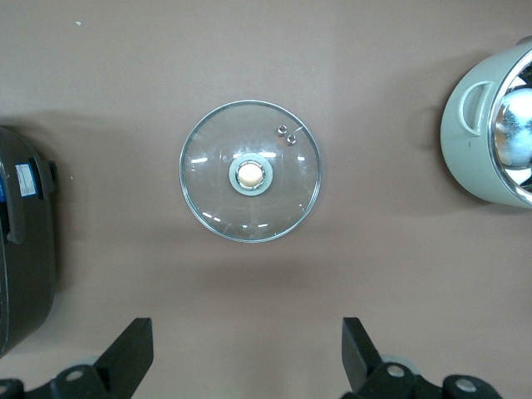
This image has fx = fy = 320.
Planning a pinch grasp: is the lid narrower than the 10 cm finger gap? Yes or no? No.
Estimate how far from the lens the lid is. Approximately 53.8 cm.
